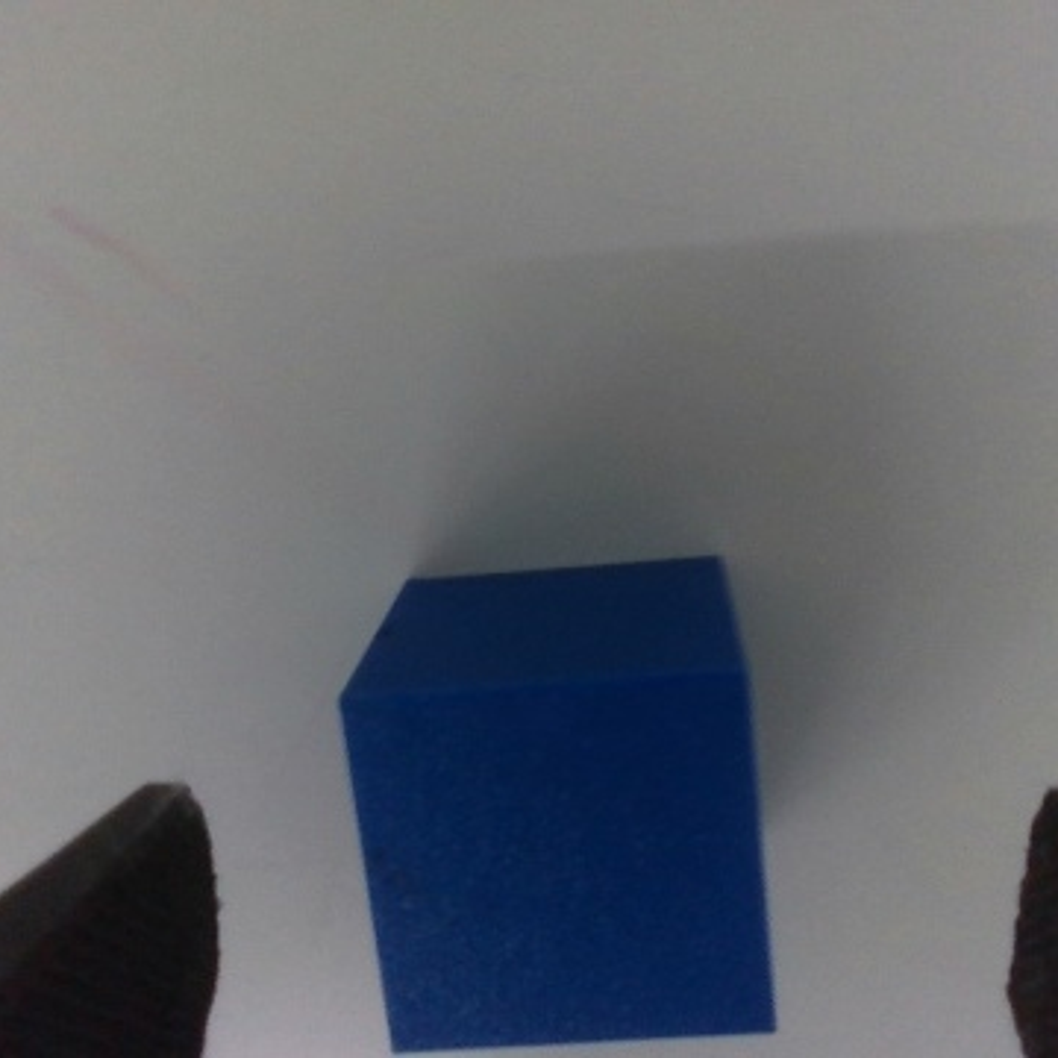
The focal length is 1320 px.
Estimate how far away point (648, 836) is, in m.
0.161
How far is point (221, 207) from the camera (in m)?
0.196
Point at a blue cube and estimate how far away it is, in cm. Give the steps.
Location: (551, 745)
Edge pixels: (360, 823), (755, 792)
Apparent size = sqrt((755 - 360)^2 + (823 - 792)^2) = 396 px
Real size ≈ 4.8 cm
Distance from the camera = focal length * real size / apparent size = 1320 * 4.8 / 396 = 16.0 cm
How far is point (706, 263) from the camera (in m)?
0.191
